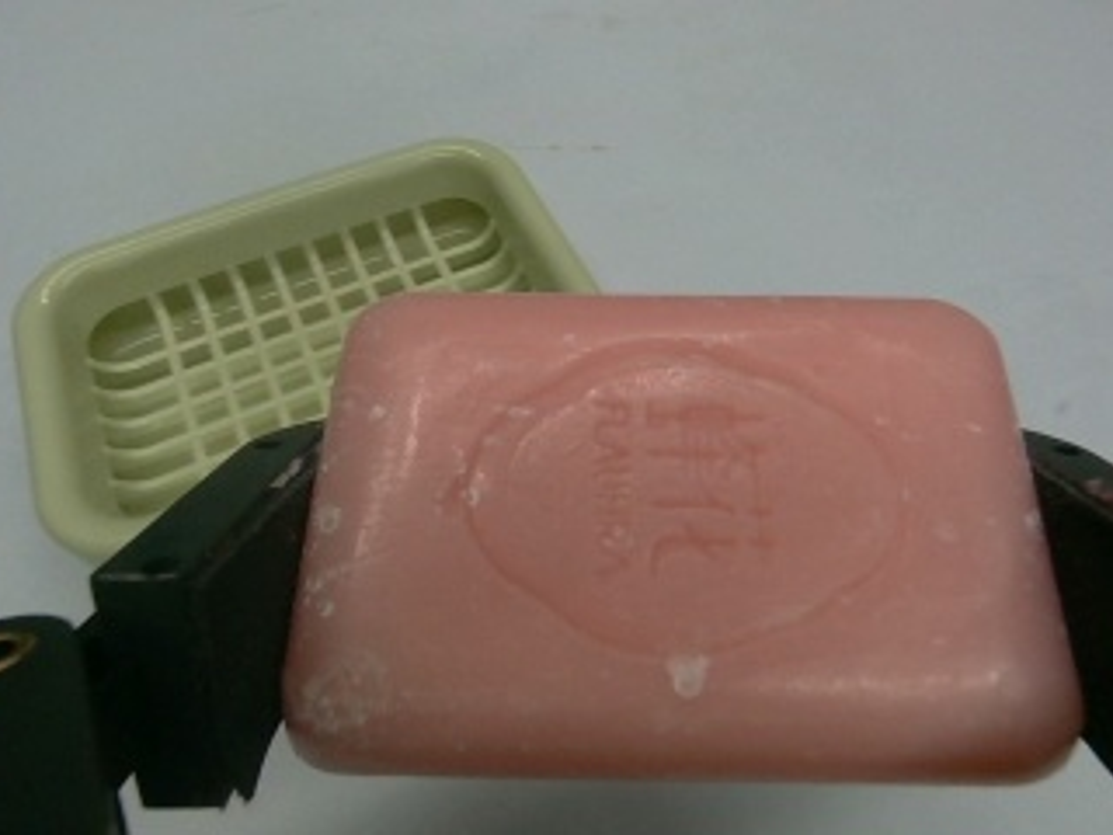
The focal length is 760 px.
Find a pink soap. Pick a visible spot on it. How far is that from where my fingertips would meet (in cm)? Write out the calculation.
Where the fingertips would meet: at (642, 468), depth ~ 11.4 cm
Pink soap: at (676, 561), depth ~ 6.4 cm
Forward = object depth - fingertip depth = 6.4 - 11.4 = -5.0 cm
Right of the fingertips ~ -0.1 cm
Down from the fingertips ~ 0.5 cm
Straight-line distance = sqrt(forward**2 + right**2 + down**2) = sqrt((-5.0)**2 + (-0.1)**2 + 0.5**2) = 5.0 cm
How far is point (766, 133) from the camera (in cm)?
24.7
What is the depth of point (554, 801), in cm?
14.6
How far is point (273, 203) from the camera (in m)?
0.185
